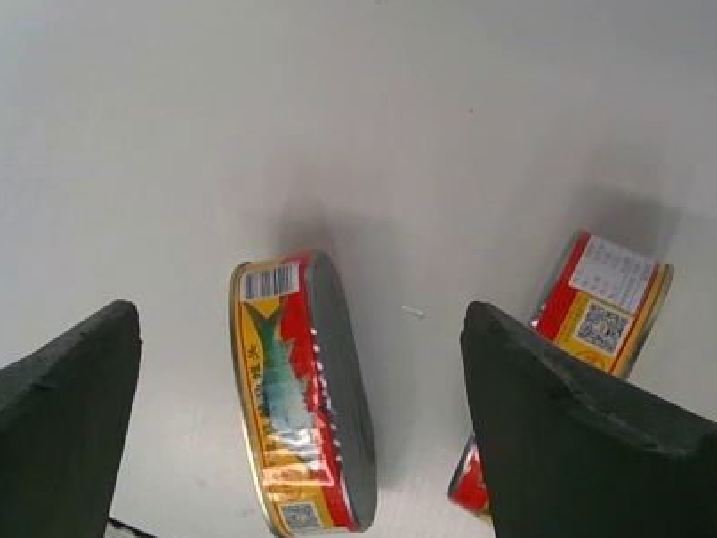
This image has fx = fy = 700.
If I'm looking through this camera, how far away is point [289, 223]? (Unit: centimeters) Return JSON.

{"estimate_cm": 40.7}

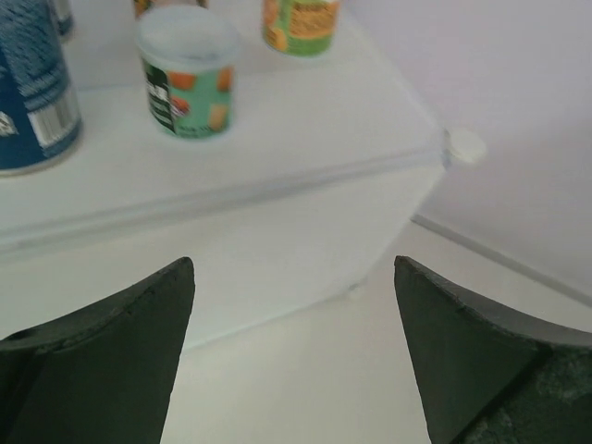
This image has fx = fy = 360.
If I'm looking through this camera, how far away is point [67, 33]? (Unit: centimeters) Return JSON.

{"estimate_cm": 31.0}

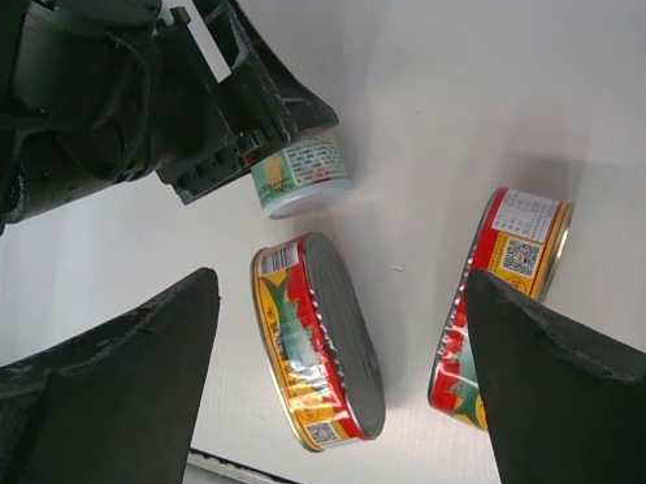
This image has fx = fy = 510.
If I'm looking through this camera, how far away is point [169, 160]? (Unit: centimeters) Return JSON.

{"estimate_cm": 28.2}

